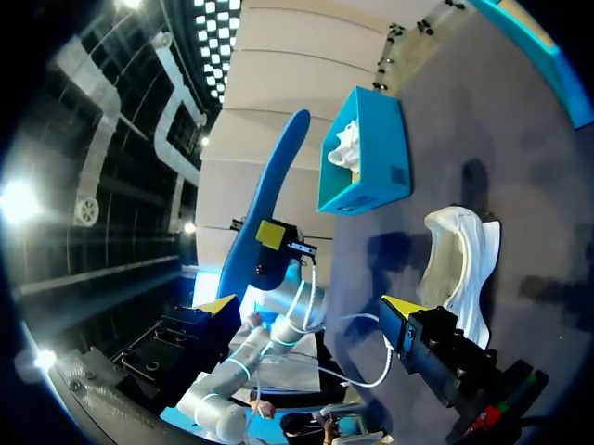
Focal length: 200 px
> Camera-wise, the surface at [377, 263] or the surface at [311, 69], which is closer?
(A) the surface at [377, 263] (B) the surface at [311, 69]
A
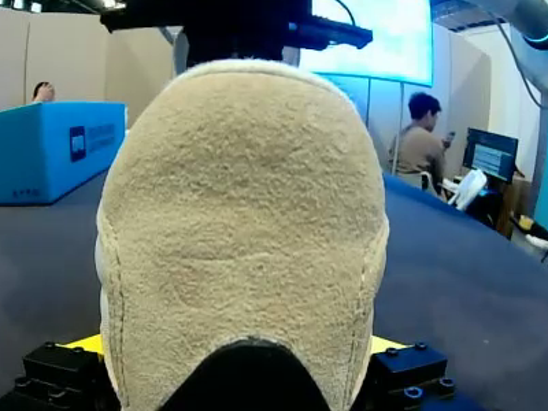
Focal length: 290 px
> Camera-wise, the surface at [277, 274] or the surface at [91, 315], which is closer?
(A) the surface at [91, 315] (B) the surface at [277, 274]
B
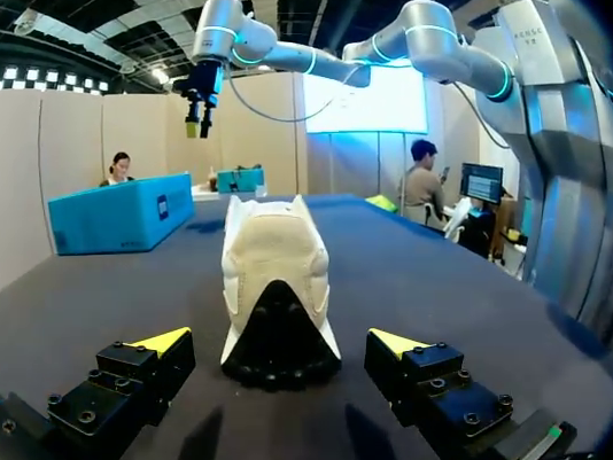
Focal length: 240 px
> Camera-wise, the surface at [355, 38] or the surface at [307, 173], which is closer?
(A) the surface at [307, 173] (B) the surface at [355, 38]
A
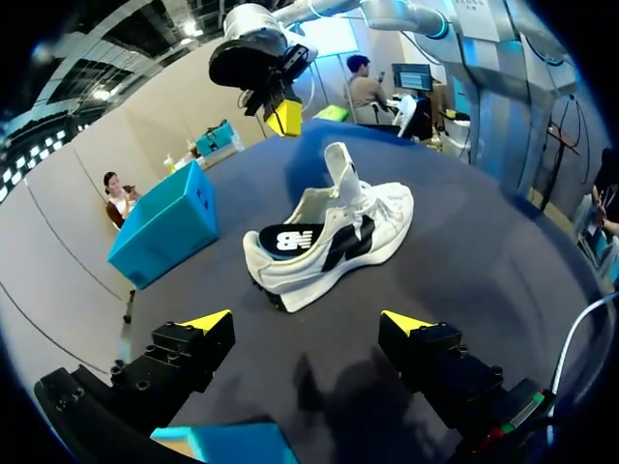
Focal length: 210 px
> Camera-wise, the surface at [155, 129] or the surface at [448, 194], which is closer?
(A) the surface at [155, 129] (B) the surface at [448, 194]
B
